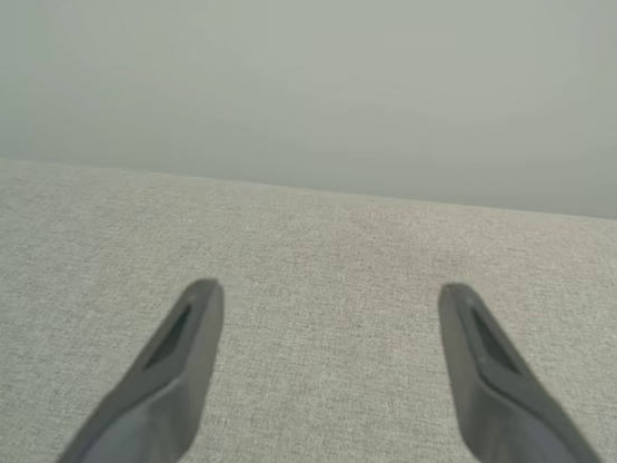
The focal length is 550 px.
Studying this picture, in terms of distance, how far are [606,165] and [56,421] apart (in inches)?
23.43

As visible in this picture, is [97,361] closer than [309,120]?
Yes

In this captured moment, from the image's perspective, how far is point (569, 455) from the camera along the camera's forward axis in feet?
0.223

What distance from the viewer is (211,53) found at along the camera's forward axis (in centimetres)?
63.6

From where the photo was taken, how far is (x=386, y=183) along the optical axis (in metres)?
0.676

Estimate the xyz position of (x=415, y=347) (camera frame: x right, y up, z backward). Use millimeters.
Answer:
(59, -65, -303)

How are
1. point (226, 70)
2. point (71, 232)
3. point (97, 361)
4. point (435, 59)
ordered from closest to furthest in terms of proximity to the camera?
point (97, 361) → point (71, 232) → point (435, 59) → point (226, 70)

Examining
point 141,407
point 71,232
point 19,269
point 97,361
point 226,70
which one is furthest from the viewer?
point 226,70

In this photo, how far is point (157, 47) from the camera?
646mm

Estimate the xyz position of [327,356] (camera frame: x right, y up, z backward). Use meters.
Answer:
(0.010, -0.068, -0.296)

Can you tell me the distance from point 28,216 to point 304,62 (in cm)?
34.4

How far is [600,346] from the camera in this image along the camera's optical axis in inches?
12.29

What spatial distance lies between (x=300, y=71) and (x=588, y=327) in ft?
1.383

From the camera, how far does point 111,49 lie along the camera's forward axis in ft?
2.167

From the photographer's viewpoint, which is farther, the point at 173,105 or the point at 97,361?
the point at 173,105

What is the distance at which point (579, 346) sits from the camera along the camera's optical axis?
311 mm

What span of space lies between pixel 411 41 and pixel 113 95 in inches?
14.77

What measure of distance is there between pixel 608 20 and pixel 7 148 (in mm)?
773

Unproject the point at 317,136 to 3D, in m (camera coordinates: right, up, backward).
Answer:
(0.010, 0.115, -0.663)

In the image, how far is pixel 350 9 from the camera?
0.575 meters

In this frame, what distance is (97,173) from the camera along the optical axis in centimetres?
48.9

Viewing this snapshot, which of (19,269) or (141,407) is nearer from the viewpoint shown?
(141,407)

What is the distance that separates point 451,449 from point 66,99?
660 mm
